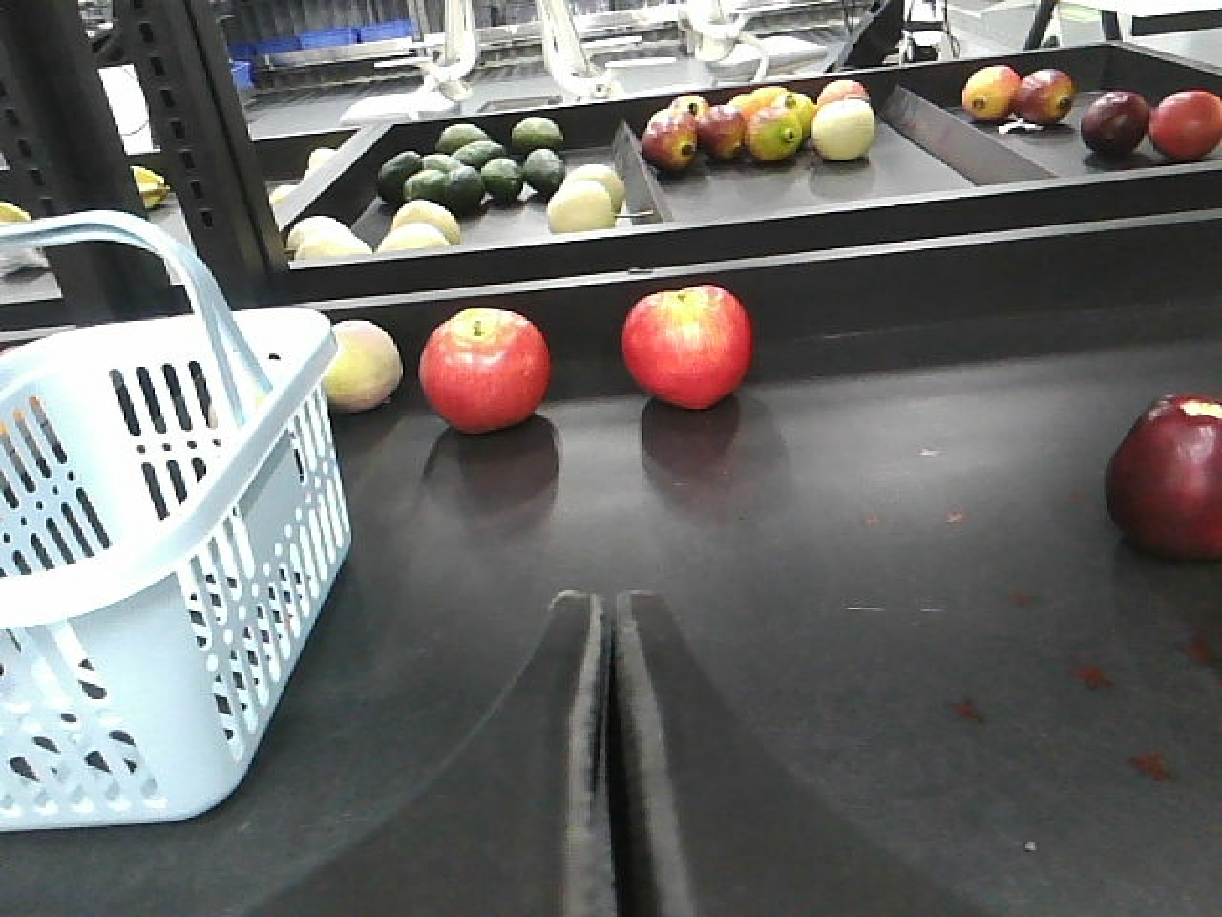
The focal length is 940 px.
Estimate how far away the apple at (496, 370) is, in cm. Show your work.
Actual span ≈ 9.7 cm
Opposite edges: (419, 370), (548, 370)
Span in the image = 548 − 419 = 129 px
Distance from the camera = focal length × actual span / span in the image = 940 × 9.7 / 129 = 70.7 cm
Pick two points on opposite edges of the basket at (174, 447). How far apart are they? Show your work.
Actual span ≈ 25.0 cm
Opposite edges: (174, 241), (174, 818)
Span in the image = 818 − 241 = 577 px
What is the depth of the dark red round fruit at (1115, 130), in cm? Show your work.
Actual span ≈ 7.6 cm
Opposite edges: (1115, 90), (1115, 155)
Span in the image = 155 − 90 = 65 px
Distance from the camera = focal length × actual span / span in the image = 940 × 7.6 / 65 = 109.9 cm
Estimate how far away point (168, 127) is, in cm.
77.7
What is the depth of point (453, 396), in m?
0.692
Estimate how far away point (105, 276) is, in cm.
85.7
